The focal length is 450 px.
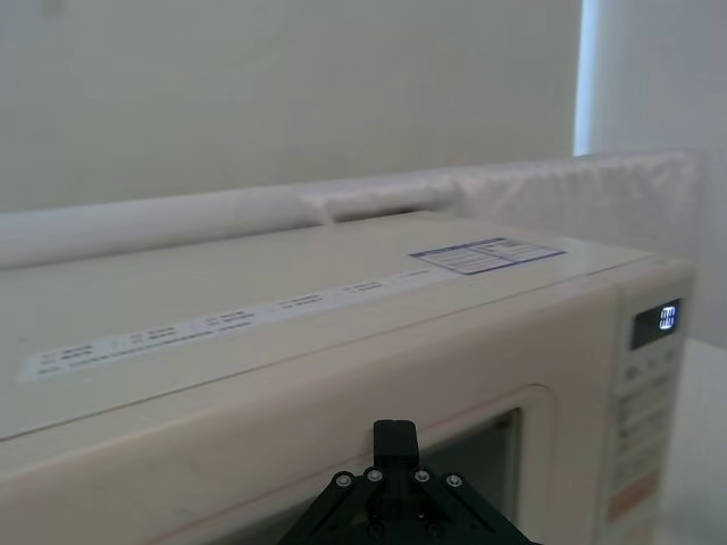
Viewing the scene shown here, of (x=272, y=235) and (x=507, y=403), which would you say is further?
(x=272, y=235)

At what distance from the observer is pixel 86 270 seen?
33.7 centimetres

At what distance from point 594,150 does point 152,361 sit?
35.84 inches

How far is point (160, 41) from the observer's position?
1.515 ft

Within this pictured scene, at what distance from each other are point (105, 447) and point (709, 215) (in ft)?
3.155

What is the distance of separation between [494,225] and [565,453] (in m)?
0.219

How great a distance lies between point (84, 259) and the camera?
37.6 cm

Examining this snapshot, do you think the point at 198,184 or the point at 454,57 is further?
the point at 454,57

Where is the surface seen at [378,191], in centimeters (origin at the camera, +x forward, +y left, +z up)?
(50.1, -1.3, 9.0)

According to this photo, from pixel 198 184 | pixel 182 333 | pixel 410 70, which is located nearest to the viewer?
pixel 182 333

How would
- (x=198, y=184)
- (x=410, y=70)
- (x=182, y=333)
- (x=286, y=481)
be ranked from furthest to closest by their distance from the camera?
(x=410, y=70)
(x=198, y=184)
(x=182, y=333)
(x=286, y=481)

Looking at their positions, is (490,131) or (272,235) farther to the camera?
(490,131)

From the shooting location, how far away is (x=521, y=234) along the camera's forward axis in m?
0.371

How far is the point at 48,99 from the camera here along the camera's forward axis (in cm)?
42.5

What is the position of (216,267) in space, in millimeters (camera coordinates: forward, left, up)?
(325, 109, 4)

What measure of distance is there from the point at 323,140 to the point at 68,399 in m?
0.480

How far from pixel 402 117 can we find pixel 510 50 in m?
0.236

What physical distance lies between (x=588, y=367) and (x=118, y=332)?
0.243 m

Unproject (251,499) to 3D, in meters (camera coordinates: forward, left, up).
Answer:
(0.158, 0.041, -0.080)

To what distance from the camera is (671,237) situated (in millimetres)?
806

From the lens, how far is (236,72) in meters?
0.507

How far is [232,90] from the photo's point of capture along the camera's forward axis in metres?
0.509

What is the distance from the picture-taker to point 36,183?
433 mm
